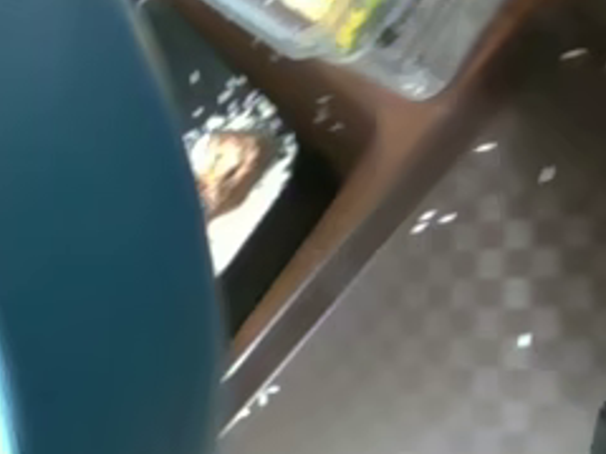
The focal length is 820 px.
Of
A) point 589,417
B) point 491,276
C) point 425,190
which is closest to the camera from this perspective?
point 589,417

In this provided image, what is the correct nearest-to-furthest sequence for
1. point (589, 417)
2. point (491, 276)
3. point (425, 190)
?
point (589, 417)
point (491, 276)
point (425, 190)

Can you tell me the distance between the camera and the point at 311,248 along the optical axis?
0.421m

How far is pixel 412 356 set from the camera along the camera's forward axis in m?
0.368

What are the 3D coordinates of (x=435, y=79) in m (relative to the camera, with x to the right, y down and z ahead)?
(0.062, -0.069, 0.380)

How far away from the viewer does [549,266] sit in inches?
13.22

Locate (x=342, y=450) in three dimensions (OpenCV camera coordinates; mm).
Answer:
(18, 102, 382)

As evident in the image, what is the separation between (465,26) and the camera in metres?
0.368

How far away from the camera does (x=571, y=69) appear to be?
34.8 cm

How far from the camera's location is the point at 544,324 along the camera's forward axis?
333 mm

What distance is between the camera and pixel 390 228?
0.391 m

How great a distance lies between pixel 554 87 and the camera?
1.156 ft

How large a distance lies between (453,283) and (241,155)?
0.462ft

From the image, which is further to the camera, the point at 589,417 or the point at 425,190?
the point at 425,190

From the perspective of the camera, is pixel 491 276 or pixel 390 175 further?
pixel 390 175

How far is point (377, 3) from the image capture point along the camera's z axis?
1.065 ft

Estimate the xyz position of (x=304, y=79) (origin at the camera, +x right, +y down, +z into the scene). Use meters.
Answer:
(0.001, -0.083, 0.454)

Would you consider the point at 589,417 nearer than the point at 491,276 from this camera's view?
Yes

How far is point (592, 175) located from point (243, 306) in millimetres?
190

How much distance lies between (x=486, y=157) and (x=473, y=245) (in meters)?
0.040

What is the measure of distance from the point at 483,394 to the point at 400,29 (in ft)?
0.511

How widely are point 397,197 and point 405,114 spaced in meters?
0.043
